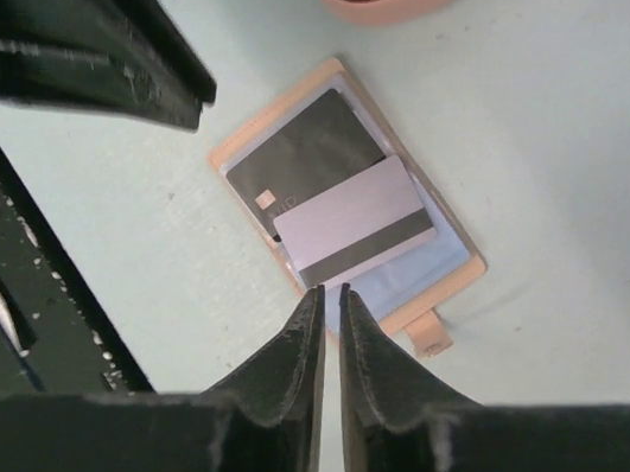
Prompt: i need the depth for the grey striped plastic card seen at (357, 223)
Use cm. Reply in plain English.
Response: I'd estimate 30.5 centimetres.

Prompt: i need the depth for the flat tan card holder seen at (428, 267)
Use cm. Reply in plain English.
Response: I'd estimate 29.8 centimetres.

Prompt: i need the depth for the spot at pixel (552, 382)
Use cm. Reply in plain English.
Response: I'd estimate 29.3 centimetres.

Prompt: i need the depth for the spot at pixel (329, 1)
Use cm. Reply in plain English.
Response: I'd estimate 28.1 centimetres.

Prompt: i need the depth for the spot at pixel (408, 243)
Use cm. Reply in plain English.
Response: I'd estimate 30.0 centimetres.

